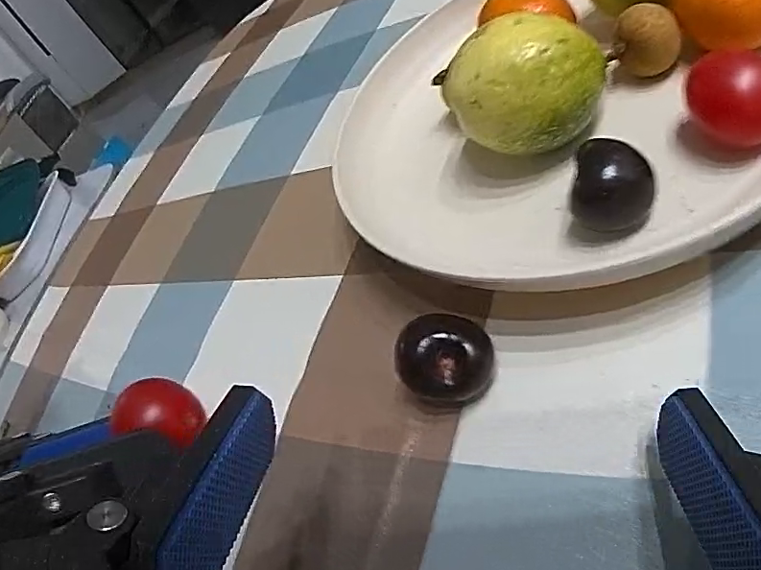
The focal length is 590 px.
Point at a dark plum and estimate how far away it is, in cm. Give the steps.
Location: (445, 358)
Opposite edges: (394, 352), (493, 364)
Apparent size = sqrt((493 - 394)**2 + (364 - 352)**2) = 100 px
Real size ~ 2.7 cm
Depth = focal length * real size / apparent size = 590 * 2.7 / 100 = 15.9 cm
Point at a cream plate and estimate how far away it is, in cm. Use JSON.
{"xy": [456, 210], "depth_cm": 21.6}
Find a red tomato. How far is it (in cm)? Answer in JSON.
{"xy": [733, 93], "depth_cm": 16.0}
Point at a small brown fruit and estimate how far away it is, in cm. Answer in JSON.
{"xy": [648, 41], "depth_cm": 20.0}
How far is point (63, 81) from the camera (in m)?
2.963
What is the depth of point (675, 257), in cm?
14.6
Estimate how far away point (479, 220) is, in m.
0.209
